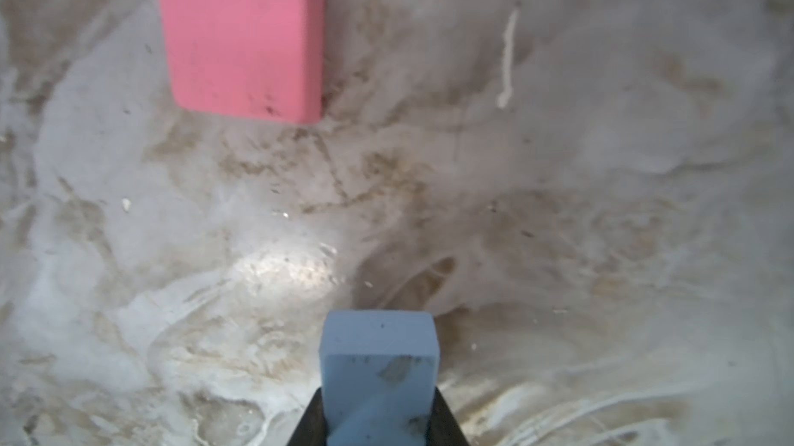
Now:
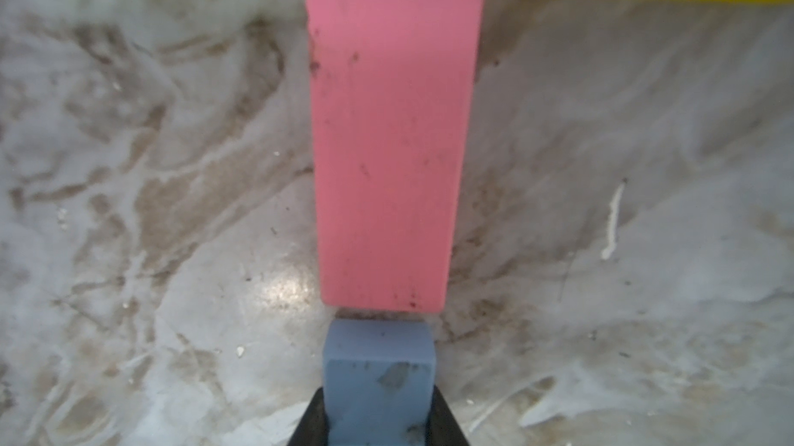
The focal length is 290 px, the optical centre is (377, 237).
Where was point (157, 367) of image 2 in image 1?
[42, 219]
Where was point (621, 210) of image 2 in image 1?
[516, 44]
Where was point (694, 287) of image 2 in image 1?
[597, 151]
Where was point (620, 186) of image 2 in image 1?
[514, 11]
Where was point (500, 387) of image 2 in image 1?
[399, 267]
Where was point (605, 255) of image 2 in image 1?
[501, 103]
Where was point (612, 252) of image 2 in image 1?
[509, 99]
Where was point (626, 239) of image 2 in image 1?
[523, 82]
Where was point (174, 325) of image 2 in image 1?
[55, 166]
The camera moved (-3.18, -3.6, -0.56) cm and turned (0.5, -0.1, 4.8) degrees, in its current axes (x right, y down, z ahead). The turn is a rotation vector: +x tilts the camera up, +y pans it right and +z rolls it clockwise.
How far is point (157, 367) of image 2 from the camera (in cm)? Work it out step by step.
In image 1: (42, 219)
Lens distortion: small, but non-square pixels can throw off triangulation
Estimated depth ≈ 9.7 cm
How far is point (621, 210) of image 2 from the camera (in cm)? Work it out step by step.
In image 1: (516, 44)
Lens distortion: small, but non-square pixels can throw off triangulation
Estimated depth ≈ 7.1 cm
